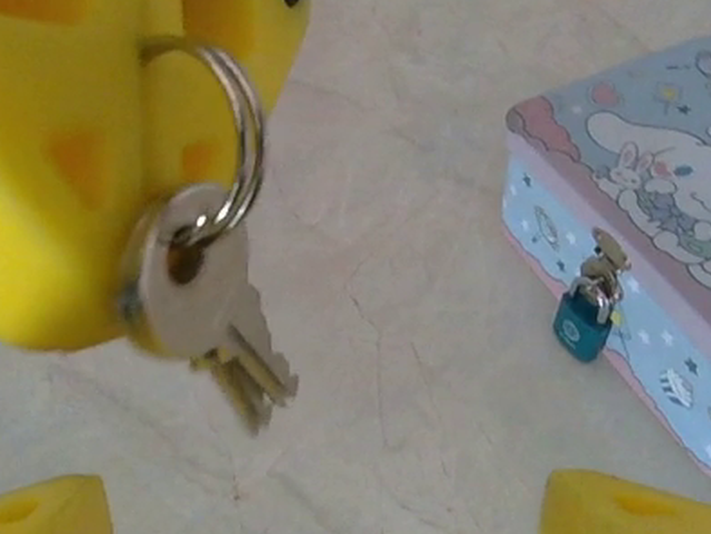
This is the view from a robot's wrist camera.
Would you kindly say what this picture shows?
It shows some keys on a metal ring near yellow gripper parts, with a padlocked, cartoon-decorated box on a pale surface.

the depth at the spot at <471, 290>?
Estimated at 36.4cm.

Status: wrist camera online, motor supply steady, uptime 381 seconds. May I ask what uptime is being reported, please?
The reported uptime is 381 seconds.

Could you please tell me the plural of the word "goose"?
Geese

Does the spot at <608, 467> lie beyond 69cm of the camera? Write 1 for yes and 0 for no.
0

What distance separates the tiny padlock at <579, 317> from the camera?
Depth: 31.9cm.

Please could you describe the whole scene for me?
A pale, marble-like surface with faint veins fills most of the view. On the left, keys hang from a metal ring beside a yellow object, and on the right sits a pastel box with cartoon characters and a small teal padlock on its clasp. Yellow pieces also poke in at the two bottom corners.

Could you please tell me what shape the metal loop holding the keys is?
Round, like a ring

